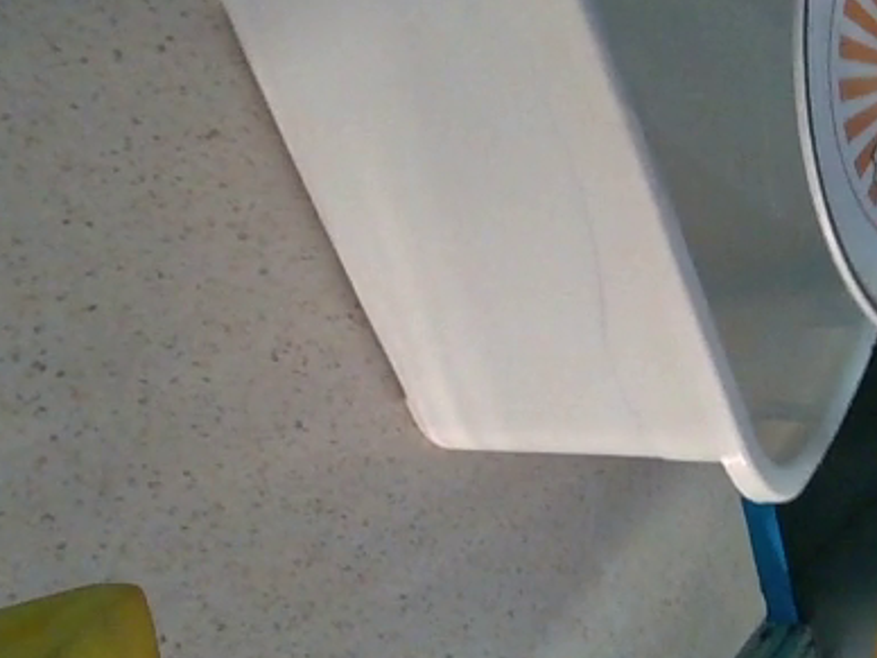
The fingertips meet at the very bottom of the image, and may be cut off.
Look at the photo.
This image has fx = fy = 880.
**Question:** Looking at the image, how far left or right of the fingertips is the bin at x=500, y=159?
**Answer:** Estimate: 5 millimeters left.

**Question:** How far is it, along the gripper's heading, from the fingertips to the bin at x=500, y=159?
**Answer:** 238 millimeters forward.

